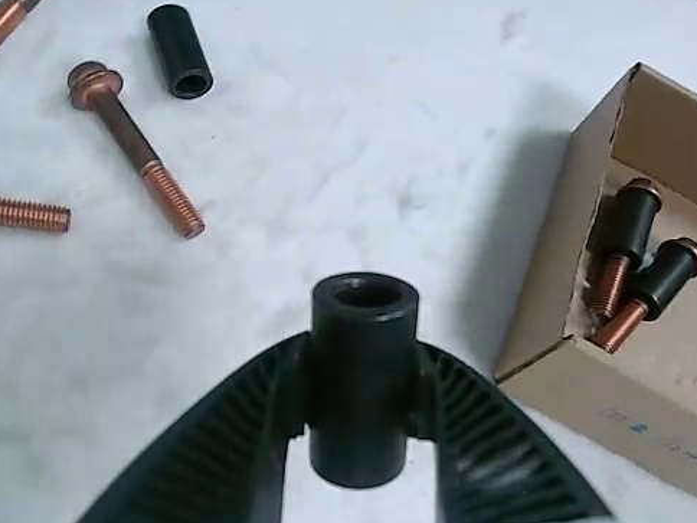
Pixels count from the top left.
So how far is the point at (x=138, y=224) from the point at (x=405, y=141)?
A. 44 mm B. 71 mm C. 115 mm
C
At what distance from the camera does the point at (x=100, y=432) appear?
A. 408 mm B. 201 mm
B
Depth reading at the point at (x=138, y=224)?
A. 824 mm B. 236 mm C. 441 mm D. 127 mm
B
Is the camera closer to the point at (x=333, y=340) than to the point at (x=566, y=105)?
A. No B. Yes
B
